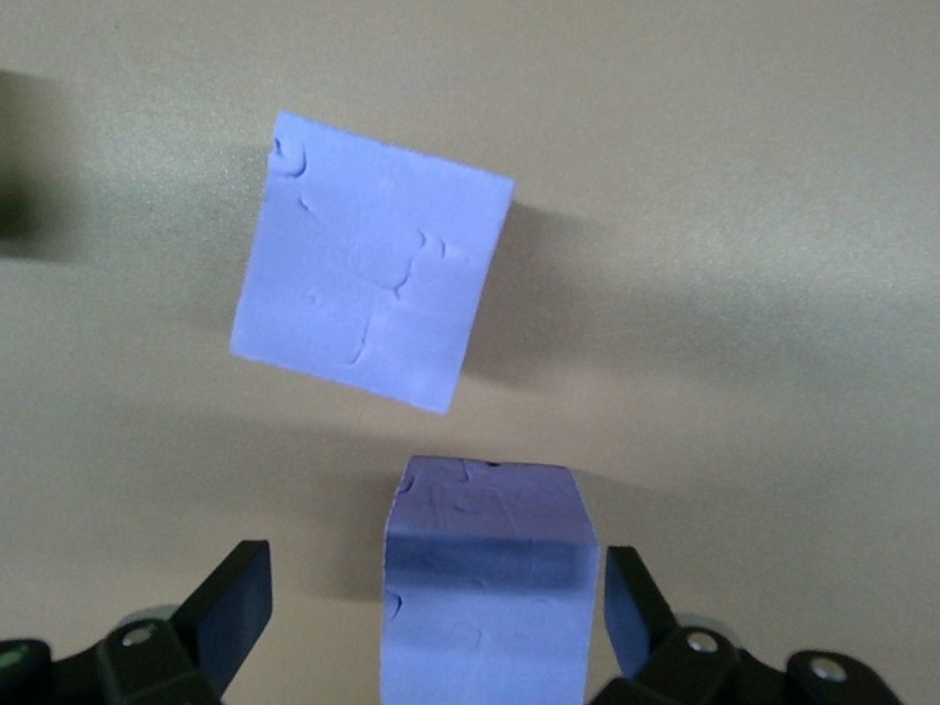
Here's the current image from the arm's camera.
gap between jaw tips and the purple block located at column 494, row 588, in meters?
0.017 m
